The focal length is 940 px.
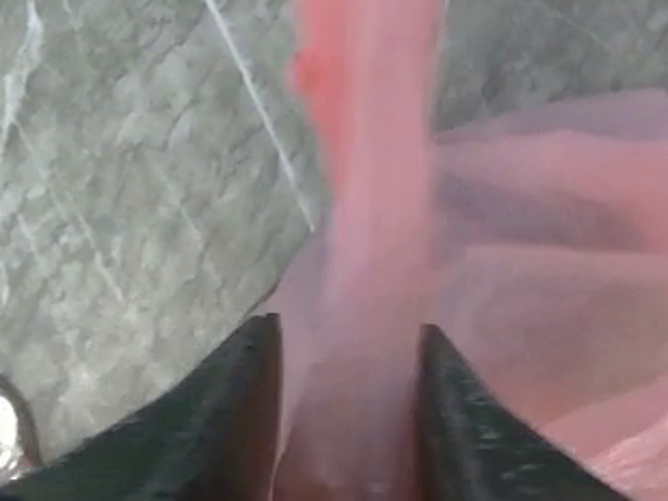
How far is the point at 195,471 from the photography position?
0.089m

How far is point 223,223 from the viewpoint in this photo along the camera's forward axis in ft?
1.114

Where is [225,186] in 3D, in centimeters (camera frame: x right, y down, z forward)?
(-3.8, -2.3, 33.8)

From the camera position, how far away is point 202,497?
3.61 inches

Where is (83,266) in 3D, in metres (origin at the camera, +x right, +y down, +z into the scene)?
(-0.089, 0.006, 0.339)

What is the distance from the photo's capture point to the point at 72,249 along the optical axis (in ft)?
1.109

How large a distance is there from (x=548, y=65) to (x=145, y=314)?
6.79 inches

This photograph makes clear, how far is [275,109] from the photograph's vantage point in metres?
0.336

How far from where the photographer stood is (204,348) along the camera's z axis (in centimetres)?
34.4

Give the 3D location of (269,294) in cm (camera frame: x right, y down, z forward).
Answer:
(-2.3, 1.6, 34.5)

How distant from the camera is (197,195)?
338mm

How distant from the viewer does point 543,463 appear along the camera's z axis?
0.087 metres

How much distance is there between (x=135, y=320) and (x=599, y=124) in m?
0.183

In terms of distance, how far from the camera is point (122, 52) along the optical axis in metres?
0.333
